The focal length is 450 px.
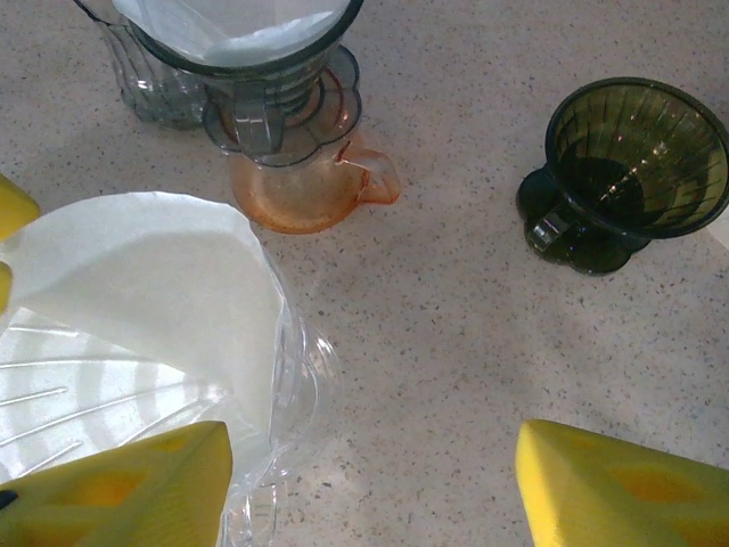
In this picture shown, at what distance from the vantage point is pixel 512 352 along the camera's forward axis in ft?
0.986

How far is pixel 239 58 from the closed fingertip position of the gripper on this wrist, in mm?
155

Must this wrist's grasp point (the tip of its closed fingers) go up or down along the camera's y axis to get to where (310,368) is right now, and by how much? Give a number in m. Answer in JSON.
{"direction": "down", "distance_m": 0.026}

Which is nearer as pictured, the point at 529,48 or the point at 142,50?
the point at 142,50

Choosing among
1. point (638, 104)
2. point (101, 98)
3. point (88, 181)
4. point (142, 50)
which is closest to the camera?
point (638, 104)

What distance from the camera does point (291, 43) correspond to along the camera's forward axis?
0.175m

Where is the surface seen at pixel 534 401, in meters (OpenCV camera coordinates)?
(0.110, 0.081, 0.290)

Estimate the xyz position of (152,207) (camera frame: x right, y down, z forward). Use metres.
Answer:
(-0.049, -0.016, 0.102)

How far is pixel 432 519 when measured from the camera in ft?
0.887

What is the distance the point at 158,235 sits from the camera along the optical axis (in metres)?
0.106

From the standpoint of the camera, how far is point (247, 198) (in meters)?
0.340

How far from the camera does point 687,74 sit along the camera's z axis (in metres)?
0.365

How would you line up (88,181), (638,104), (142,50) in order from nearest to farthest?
(638,104), (142,50), (88,181)

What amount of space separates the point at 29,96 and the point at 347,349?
0.355 m

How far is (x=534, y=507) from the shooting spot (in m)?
0.085

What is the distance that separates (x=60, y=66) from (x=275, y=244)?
26.6 cm

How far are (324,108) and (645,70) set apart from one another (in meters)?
0.292

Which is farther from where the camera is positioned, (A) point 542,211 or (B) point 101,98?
(B) point 101,98

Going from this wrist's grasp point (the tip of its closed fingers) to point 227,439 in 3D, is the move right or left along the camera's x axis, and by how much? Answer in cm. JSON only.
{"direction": "left", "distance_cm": 3.0}

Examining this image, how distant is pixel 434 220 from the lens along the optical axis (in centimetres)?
33.3

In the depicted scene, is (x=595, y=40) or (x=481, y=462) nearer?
(x=481, y=462)

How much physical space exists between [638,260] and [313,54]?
268mm

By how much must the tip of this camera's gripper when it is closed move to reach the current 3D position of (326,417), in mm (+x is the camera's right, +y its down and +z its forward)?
(-27, 56, 198)

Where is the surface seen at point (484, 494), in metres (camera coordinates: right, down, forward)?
(0.073, 0.133, 0.274)

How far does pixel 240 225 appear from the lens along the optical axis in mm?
101

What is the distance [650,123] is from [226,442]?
29.7 centimetres
